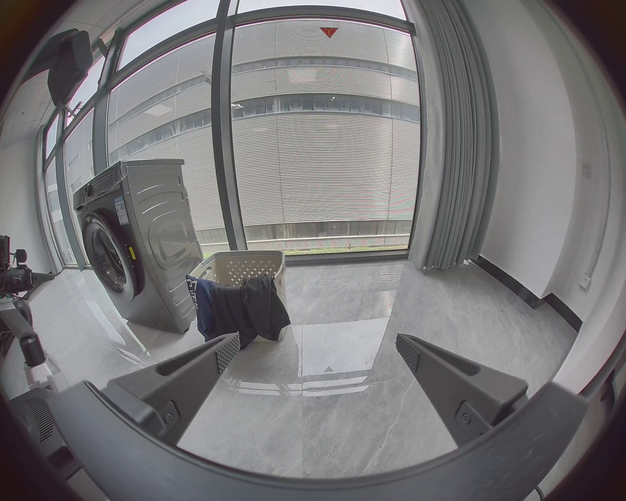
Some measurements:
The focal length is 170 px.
How distant is the basket located at (238, 270) from the point at (209, 202) (metres)? Just the number. 0.736
What's the distance between the point at (385, 119) and the point at (342, 157) (metres)? Just the number. 0.459
How far does the point at (437, 146) lie from the point of view of this shot (metres)? Just the number. 0.837
What's the depth of the point at (209, 202) in this frame (metres)? Just the number. 1.174
How far away does the basket located at (238, 270) sit from the point where this was shot (metres)? Just the number. 0.816
Please tell me the depth of the point at (342, 157) as seen from the camera. In metres, please. Just the number. 1.123
If I'm looking through this camera, how far away is the point at (385, 119) (metres)? Just the number. 1.003
